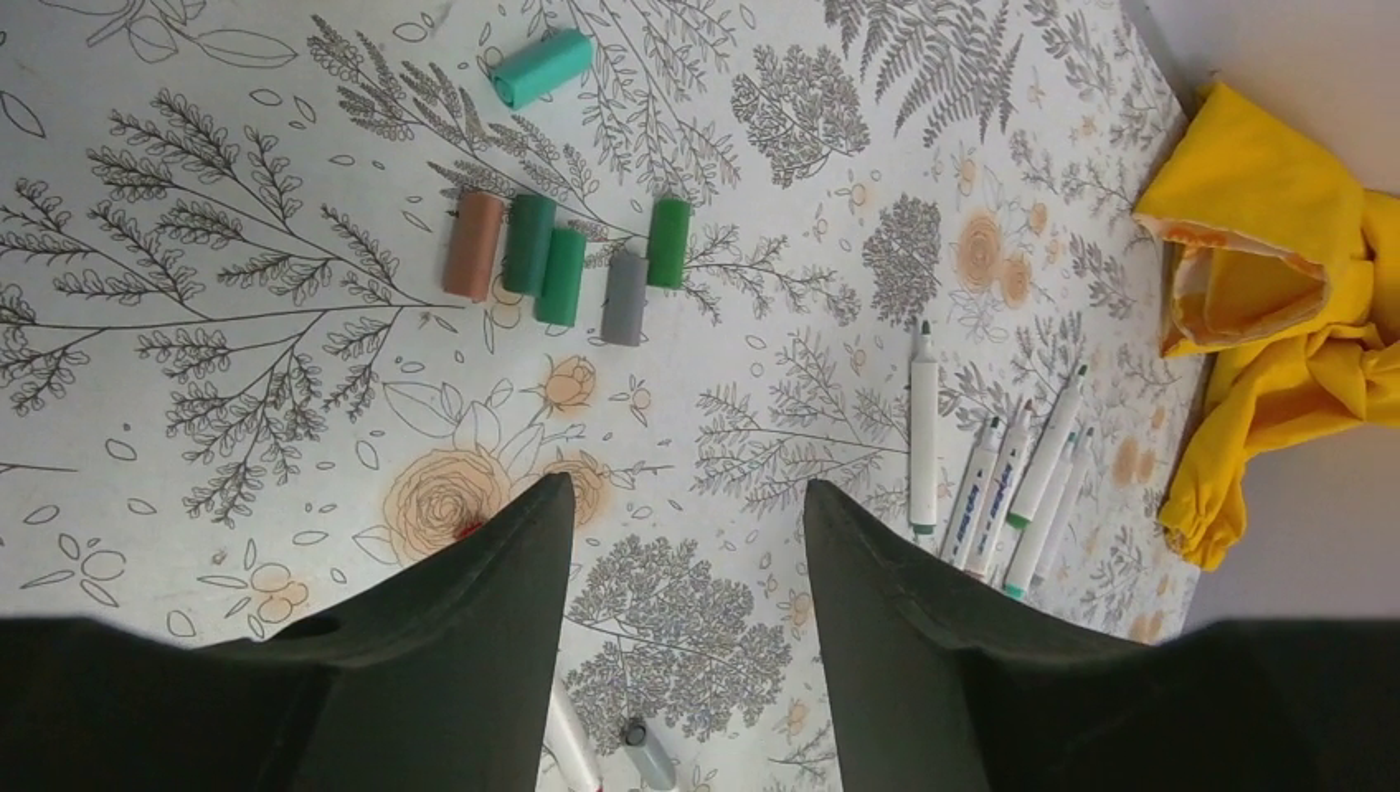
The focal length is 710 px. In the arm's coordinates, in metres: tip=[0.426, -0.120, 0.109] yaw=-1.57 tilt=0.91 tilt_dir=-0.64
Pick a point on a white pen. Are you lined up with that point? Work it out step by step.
White pen: pixel (925, 362)
Going straight down, the gripper lands at: (503, 412)
Gap right in the image: about 0.210 m
Gap up in the image: about 0.002 m
Image right, in the arm's axes = (cos(yaw), sin(yaw)) = (cos(-1.57), sin(-1.57)) = (0.001, -1.000)
Image up, in the arm's axes = (-sin(yaw), cos(yaw)) = (1.000, 0.001)
Move = gap right * image right + gap up * image up = 0.210 * (0.001, -1.000) + 0.002 * (1.000, 0.001) = (0.002, -0.210) m
New position = tip + move = (0.426, -0.120) + (0.002, -0.210) = (0.428, -0.330) m
Length of the move = sqrt(0.002^2 + (-0.210)^2) = 0.210 m
Lined up (within 0.02 m)? 0.210 >= 0.02, so no
